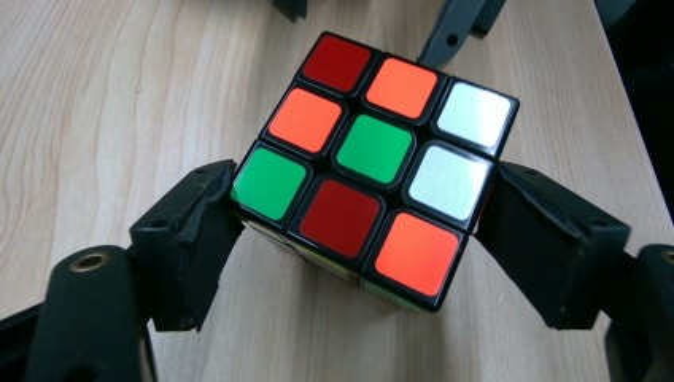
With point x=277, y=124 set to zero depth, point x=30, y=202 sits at 0.06 m.
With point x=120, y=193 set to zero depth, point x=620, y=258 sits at -0.08 m.
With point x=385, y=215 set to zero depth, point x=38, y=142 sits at 0.08 m.
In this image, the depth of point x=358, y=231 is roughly 0.07 m.
